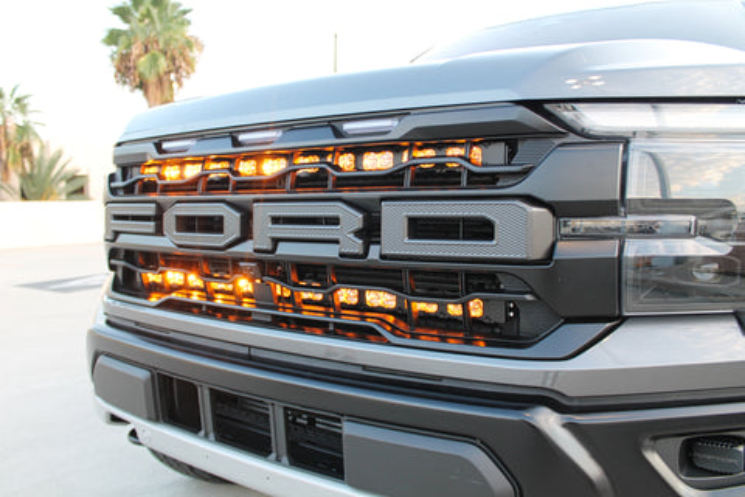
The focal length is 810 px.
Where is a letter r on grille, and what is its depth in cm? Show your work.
Pixel: (308, 225)
Endpoints: (253, 222), (360, 227)
Size in the image = sqrt((360 - 253)**2 + (227 - 222)**2) = 107 px
Physical size ~ 18.9 cm
Distance = focal length * physical size / size in the image = 810 * 18.9 / 107 = 143.1 cm
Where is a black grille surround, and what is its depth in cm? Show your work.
Pixel: (363, 278)
Endpoints: (107, 227), (615, 260)
Size in the image = sqrt((615 - 107)**2 + (260 - 227)**2) = 509 px
Physical size ~ 89.1 cm
Distance = focal length * physical size / size in the image = 810 * 89.1 / 509 = 141.8 cm
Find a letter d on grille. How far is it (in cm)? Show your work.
Pixel: (466, 230)
Endpoints: (382, 230), (553, 232)
Size in the image = sqrt((553 - 382)**2 + (232 - 230)**2) = 171 px
Physical size ~ 26.8 cm
Distance = focal length * physical size / size in the image = 810 * 26.8 / 171 = 126.9 cm
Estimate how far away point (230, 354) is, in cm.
153.1
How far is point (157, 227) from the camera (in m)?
1.700
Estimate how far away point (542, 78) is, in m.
1.236
